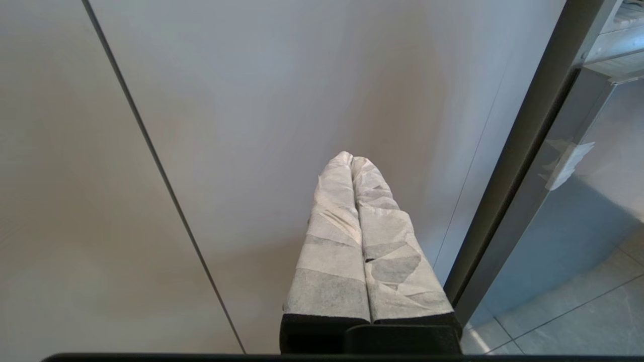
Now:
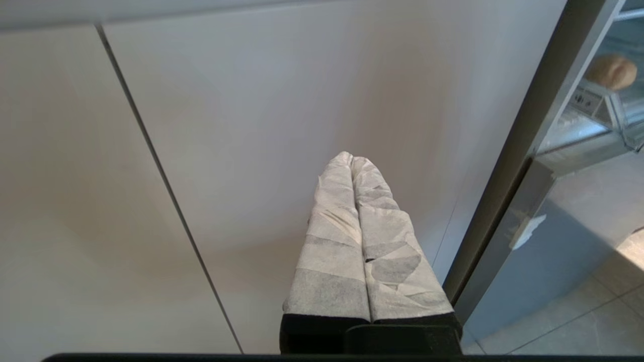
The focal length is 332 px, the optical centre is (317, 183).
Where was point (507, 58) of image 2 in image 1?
out of view
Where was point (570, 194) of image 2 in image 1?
[627, 113]
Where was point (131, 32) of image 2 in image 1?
out of view
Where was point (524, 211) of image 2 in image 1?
[566, 139]
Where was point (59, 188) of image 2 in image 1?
out of view
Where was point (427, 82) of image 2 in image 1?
out of view
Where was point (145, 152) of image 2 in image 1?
out of view
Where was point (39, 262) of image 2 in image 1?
out of view
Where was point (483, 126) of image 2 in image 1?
[524, 16]
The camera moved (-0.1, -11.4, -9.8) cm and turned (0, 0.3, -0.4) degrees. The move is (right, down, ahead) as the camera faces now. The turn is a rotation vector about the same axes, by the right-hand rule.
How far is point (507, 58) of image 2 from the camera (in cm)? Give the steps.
Same point in image 1: out of view, so can't triangulate
Depth ≈ 41.5 cm
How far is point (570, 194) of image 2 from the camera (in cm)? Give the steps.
Same point in image 1: (627, 113)
Lens distortion: small
Corrected for the turn = (627, 113) rotated by (0, -0.3, 0.4) degrees = (624, 115)
Parallax in y = 115 − 194 = -79 px
Pixels from centre = 115 − 183 = -68 px
Depth = (focal length × move down − pixels from centre × move ahead) ÷ parallax = (332 × (-11.4) − (-68) × (-9.8)) ÷ (-79) = (-3784.8 − 666.4) ÷ (-79) = -4451.2 ÷ (-79) = 56.3 cm
